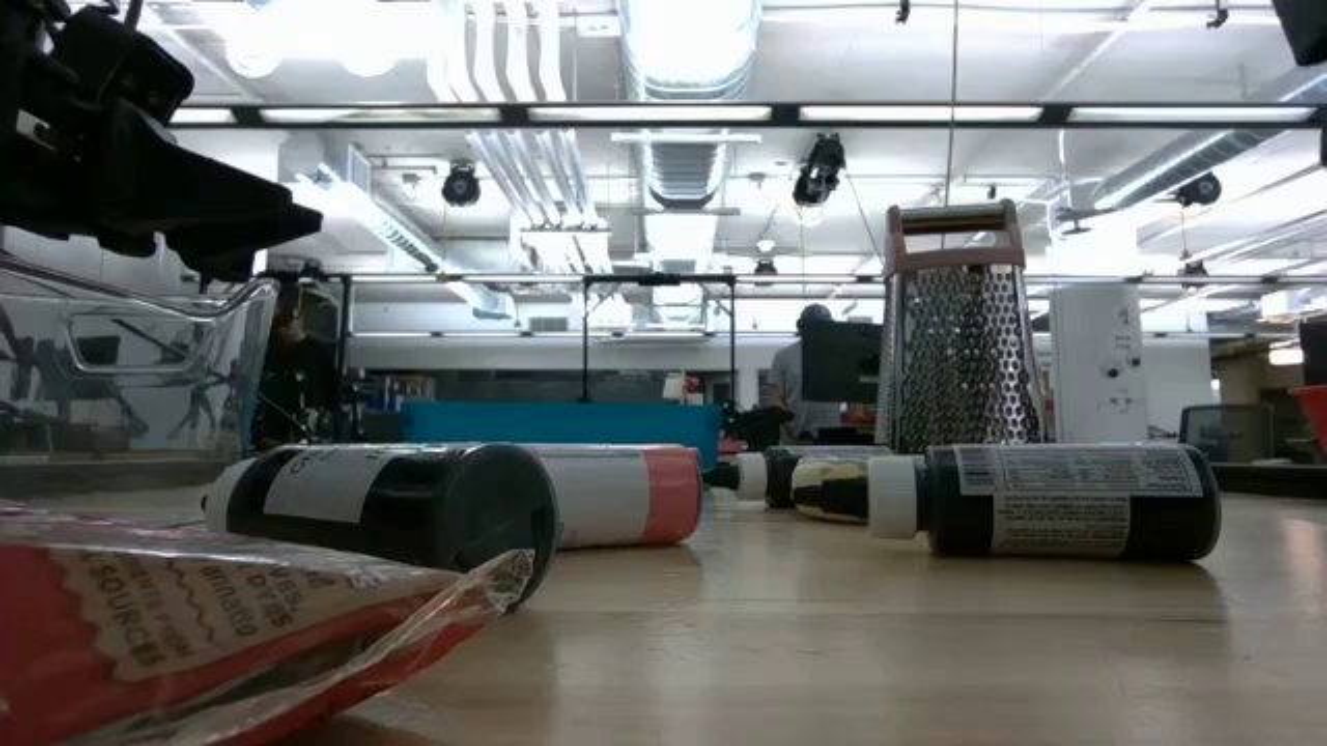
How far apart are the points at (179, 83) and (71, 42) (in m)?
0.049
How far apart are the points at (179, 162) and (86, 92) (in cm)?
6.5
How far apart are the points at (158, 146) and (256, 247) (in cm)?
7.1
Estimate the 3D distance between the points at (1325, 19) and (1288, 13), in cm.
1.8
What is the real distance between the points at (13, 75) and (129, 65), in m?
0.090
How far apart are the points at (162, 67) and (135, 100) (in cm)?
2.3
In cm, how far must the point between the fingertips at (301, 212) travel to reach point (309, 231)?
1.8
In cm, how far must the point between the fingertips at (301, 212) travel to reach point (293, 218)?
2.1
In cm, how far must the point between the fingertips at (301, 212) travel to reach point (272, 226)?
3.1
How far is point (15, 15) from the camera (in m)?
0.350
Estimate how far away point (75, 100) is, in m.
0.333
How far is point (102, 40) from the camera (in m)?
0.335
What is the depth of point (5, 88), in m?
0.264
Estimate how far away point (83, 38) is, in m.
0.334
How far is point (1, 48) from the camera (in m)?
0.264
